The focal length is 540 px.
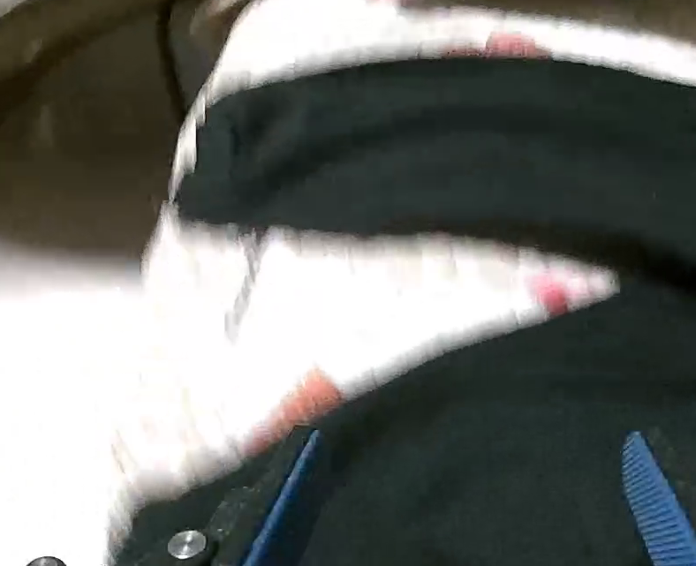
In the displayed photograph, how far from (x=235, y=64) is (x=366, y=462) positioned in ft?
1.05

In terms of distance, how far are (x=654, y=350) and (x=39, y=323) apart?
71.4 centimetres

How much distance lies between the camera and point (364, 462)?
199 millimetres

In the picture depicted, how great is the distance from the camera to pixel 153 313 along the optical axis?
29.3 cm

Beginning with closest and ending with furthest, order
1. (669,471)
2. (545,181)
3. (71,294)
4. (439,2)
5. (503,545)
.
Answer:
(669,471) < (503,545) < (545,181) < (439,2) < (71,294)

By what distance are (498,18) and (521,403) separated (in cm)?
33.1

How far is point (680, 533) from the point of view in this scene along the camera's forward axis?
0.225 feet

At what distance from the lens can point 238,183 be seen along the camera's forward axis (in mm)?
291

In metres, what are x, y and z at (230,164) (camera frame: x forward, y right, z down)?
(0.300, -0.069, -0.066)

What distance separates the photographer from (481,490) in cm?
19.0

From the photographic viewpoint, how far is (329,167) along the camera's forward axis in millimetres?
290

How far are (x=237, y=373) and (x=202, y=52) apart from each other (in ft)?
1.72

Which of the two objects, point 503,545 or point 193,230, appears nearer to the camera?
point 503,545

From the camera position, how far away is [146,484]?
230mm

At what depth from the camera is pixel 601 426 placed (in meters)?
0.20

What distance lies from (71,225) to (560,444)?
770 mm

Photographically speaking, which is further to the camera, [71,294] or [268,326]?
[71,294]

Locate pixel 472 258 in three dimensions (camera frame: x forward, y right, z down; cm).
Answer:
(25.8, 6.0, -1.2)

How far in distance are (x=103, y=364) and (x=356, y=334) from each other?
49.9 cm

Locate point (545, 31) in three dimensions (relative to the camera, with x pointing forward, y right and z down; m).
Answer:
(0.390, 0.152, -0.209)

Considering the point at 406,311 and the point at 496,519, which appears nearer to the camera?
the point at 496,519

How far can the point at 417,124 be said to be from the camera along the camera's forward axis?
30.1cm

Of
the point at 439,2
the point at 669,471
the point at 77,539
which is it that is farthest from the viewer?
the point at 77,539
